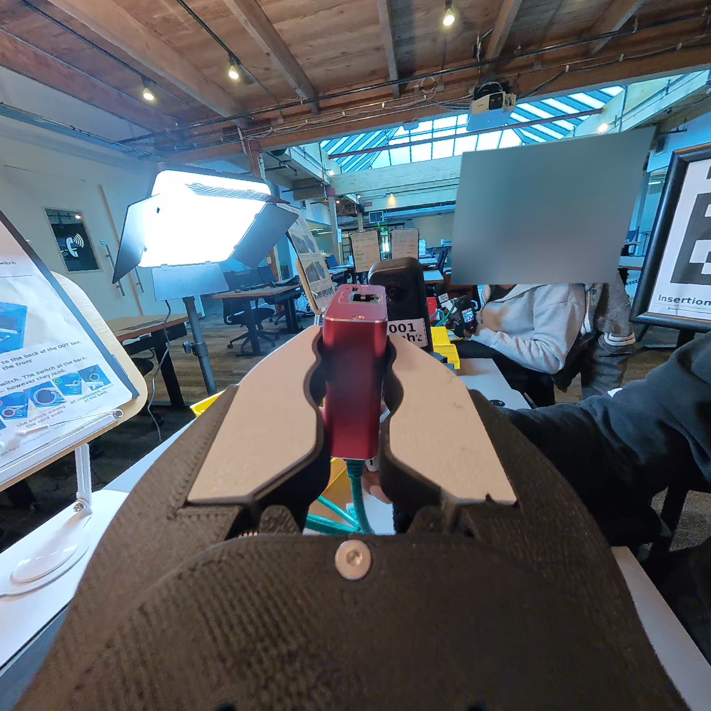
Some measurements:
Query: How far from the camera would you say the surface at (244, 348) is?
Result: 12.8ft
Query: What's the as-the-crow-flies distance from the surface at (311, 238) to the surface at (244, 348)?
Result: 9.4ft
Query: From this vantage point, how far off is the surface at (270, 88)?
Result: 14.1ft
